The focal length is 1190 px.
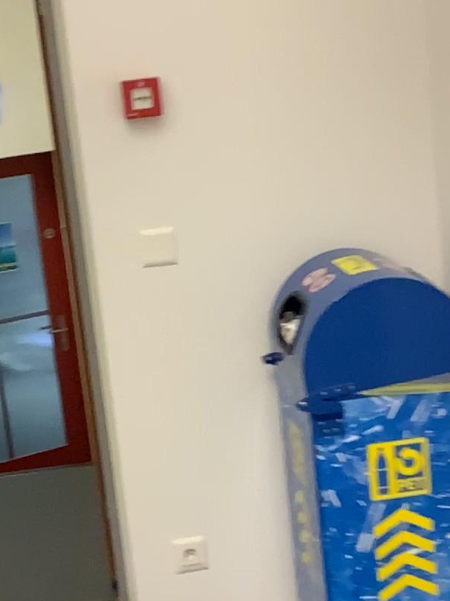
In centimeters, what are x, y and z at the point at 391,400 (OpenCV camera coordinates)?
(34, 21, 249)

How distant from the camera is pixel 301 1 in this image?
275cm

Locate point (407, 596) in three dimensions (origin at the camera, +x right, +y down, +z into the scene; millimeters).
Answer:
(393, 639, 2594)

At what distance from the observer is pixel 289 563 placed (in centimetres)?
304

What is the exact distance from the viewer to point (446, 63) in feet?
8.98

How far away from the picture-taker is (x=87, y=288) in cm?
284

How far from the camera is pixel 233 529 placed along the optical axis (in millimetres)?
2978

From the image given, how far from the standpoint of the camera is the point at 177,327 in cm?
286

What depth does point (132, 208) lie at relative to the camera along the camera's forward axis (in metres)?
2.80

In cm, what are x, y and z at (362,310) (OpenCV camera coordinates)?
(28, 2, 246)

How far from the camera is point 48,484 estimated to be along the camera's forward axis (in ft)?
15.2

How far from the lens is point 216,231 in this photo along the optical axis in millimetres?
2831
